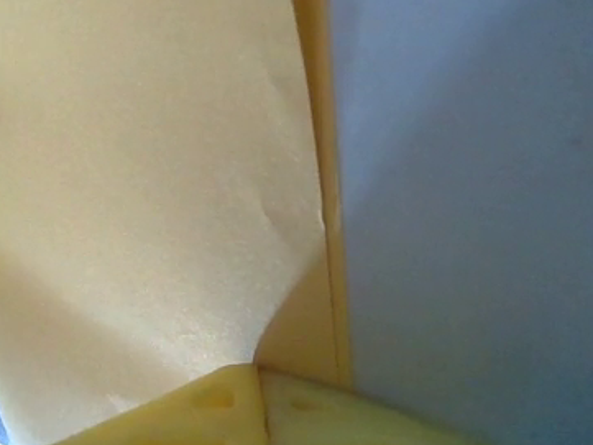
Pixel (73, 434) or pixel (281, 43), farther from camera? Pixel (73, 434) is more distant.
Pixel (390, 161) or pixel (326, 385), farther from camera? Pixel (326, 385) is more distant.
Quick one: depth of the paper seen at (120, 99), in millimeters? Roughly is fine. It's roughly 79 millimetres from the lens.
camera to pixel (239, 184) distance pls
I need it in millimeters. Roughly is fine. Depth: 76 millimetres.
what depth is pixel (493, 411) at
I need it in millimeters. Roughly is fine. That's 76 millimetres.
